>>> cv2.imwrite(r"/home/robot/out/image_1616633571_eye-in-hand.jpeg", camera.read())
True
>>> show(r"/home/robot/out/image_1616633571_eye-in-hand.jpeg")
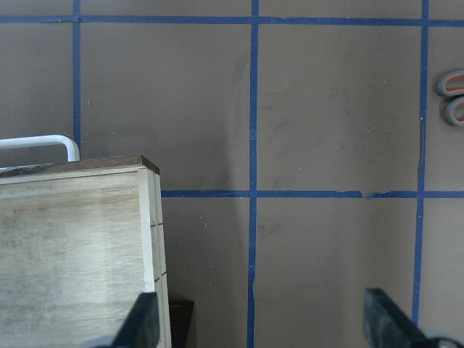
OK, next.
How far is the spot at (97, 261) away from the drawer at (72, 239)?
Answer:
36 mm
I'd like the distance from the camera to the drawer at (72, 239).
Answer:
363 mm
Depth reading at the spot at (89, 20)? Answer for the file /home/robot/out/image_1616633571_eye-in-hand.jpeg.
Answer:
460 mm
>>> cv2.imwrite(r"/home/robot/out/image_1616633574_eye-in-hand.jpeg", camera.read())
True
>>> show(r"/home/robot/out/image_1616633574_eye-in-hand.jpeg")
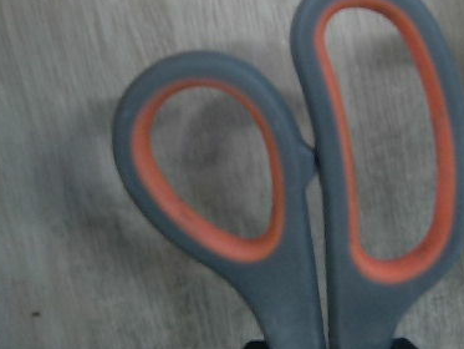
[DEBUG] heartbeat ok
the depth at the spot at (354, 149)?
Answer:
164 mm
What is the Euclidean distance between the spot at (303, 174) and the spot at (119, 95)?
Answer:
59 mm
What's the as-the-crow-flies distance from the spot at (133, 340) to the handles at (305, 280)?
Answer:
68 mm
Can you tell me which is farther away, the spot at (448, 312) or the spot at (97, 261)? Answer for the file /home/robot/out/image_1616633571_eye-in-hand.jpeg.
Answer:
The spot at (448, 312)
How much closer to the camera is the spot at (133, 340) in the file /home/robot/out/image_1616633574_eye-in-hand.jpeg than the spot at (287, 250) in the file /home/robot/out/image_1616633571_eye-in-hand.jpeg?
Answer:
304 mm
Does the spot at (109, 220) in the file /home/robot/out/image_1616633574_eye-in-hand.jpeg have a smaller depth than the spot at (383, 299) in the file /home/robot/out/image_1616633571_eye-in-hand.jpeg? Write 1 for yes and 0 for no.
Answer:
0
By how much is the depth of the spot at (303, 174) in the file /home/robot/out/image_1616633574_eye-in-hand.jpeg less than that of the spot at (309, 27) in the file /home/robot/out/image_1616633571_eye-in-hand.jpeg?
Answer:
337 mm
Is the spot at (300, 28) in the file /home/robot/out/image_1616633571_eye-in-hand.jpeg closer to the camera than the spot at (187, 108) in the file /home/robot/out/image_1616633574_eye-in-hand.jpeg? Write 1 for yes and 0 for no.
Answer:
0
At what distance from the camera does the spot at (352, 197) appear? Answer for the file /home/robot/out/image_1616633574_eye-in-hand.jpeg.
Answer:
130 mm
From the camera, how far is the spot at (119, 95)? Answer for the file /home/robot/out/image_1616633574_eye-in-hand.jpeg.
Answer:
159 mm
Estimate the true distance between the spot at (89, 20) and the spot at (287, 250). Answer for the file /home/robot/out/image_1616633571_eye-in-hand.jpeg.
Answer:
421 mm
